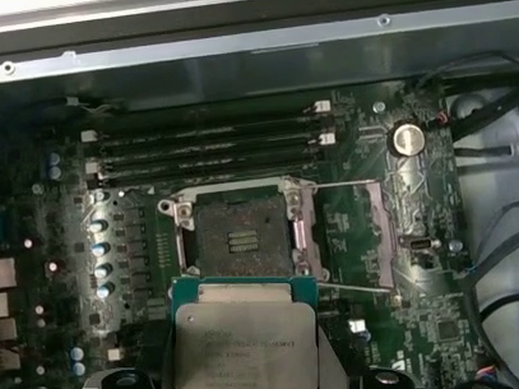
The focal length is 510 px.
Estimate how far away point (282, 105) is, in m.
0.33
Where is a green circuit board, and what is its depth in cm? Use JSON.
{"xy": [82, 186], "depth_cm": 32.9}
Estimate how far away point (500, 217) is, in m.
0.33
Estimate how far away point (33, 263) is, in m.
0.33
